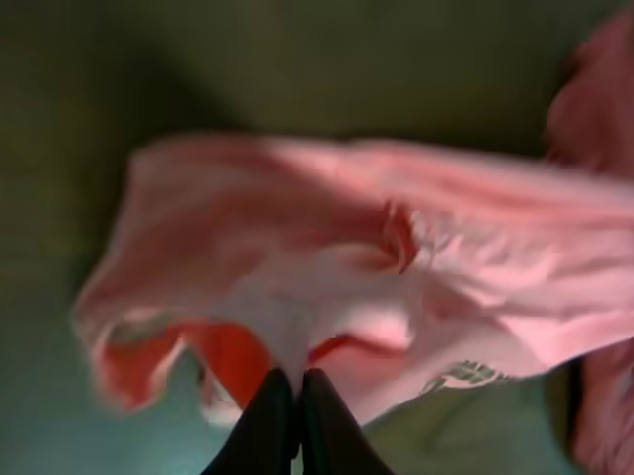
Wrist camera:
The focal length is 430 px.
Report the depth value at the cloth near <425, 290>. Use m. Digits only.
0.377
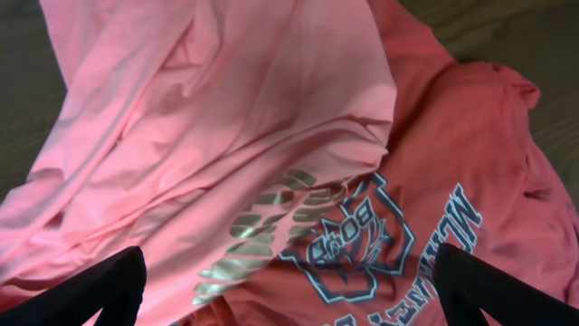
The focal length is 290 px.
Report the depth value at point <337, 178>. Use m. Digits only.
0.267
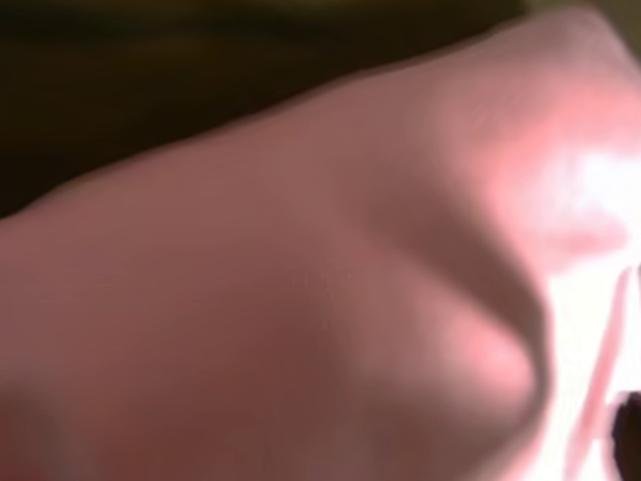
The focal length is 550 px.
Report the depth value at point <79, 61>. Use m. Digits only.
0.092
